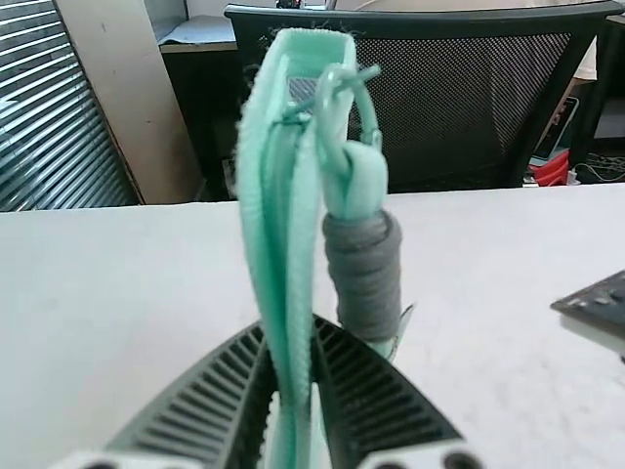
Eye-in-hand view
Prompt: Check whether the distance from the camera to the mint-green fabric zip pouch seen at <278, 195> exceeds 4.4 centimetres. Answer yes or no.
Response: yes

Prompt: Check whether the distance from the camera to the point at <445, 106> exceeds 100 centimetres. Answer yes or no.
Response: no

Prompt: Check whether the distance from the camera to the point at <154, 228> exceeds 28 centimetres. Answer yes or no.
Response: yes

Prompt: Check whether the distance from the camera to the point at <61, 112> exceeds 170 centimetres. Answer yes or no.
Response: no

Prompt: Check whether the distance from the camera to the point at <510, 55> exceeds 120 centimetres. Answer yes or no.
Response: no

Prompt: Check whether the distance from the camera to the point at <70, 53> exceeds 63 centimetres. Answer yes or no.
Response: yes

